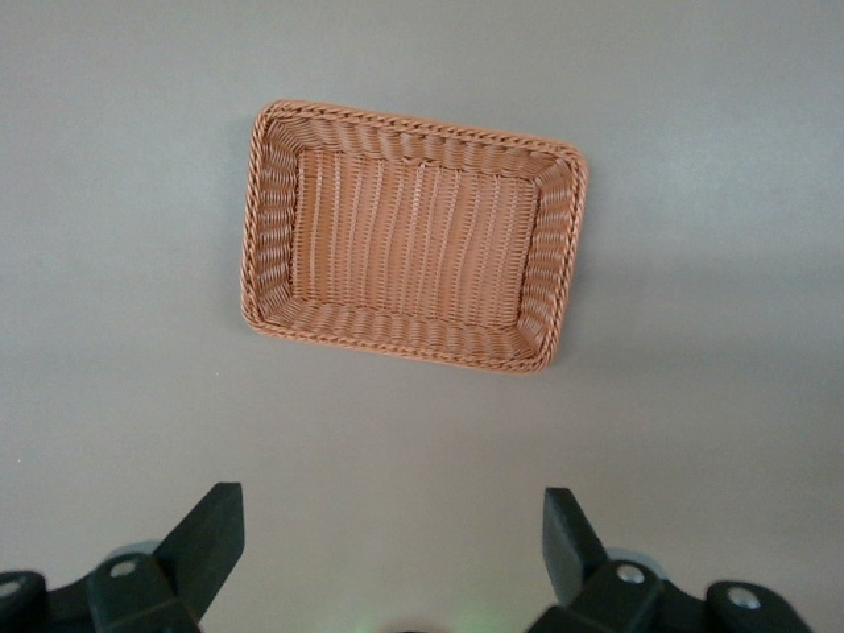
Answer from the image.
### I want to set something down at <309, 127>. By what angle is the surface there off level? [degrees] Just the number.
65

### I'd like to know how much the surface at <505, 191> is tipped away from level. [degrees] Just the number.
1

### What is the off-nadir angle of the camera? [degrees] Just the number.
11

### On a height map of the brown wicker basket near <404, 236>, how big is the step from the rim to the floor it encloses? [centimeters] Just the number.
5.7

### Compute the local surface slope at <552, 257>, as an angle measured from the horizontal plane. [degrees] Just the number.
67

